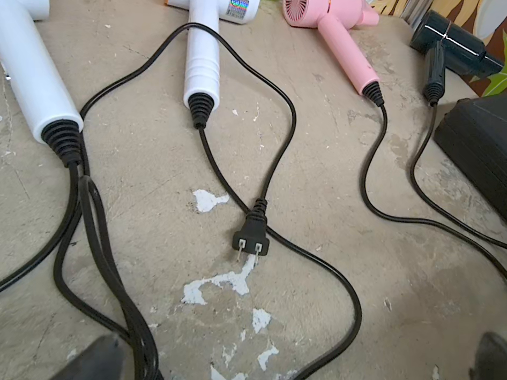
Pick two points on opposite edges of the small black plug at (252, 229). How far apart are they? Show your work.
True size ~ 4.3 cm
Endpoints: (249, 253), (257, 199)
Size in the image = sqrt((257 - 249)**2 + (253 - 199)**2) = 55 px
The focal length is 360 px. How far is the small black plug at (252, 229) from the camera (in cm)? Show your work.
Depth = focal length * true size / size in the image = 360 * 4.3 / 55 = 28.1 cm
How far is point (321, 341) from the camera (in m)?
0.26
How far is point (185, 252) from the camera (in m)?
0.26
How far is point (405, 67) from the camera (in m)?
0.61
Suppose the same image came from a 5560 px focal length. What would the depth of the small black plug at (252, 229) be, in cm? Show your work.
Depth = focal length * true size / size in the image = 5560 * 4.3 / 55 = 434.7 cm
